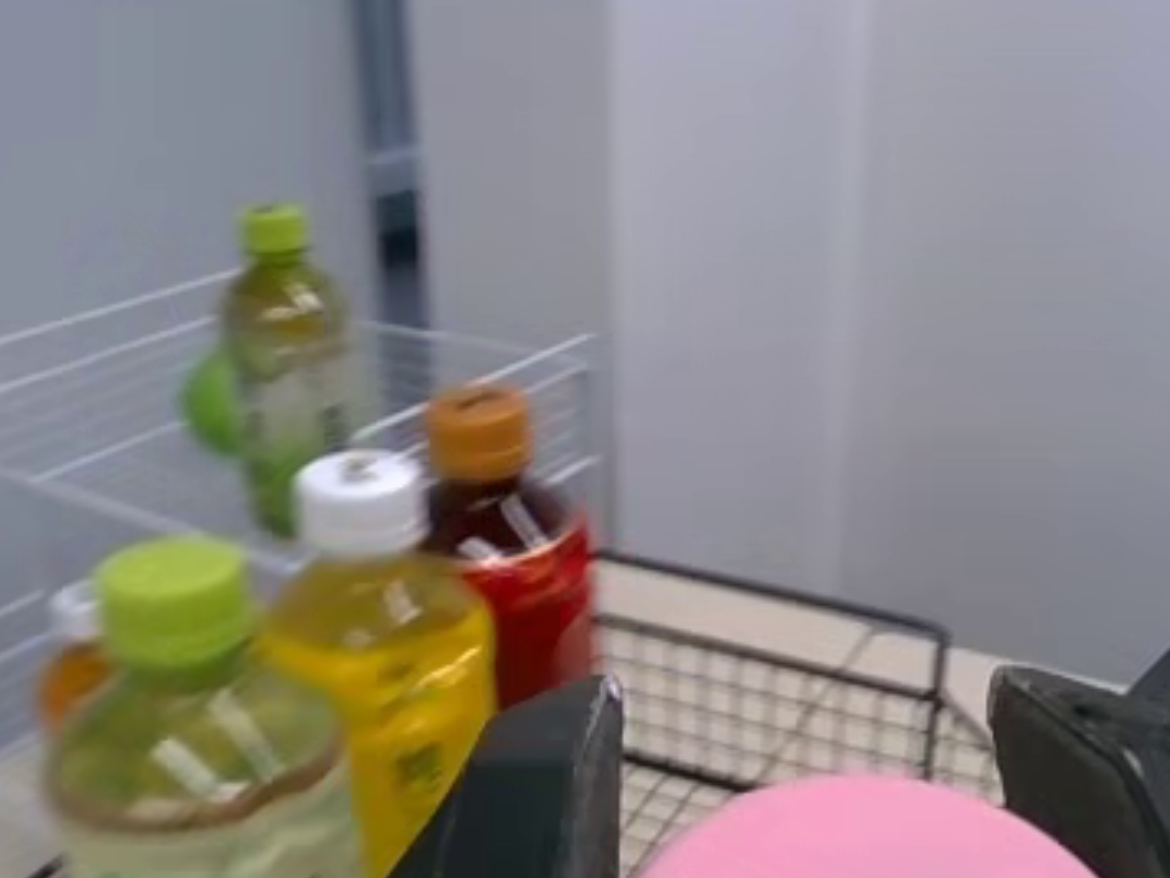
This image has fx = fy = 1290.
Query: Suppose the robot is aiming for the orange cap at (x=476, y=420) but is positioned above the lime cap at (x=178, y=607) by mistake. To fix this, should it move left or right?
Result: right
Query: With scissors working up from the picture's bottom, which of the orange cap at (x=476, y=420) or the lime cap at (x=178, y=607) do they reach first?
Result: the lime cap
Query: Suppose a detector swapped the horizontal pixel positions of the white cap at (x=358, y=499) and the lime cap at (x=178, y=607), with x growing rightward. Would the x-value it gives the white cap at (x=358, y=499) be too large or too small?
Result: too small
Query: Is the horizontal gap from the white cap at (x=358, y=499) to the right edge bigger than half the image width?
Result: yes
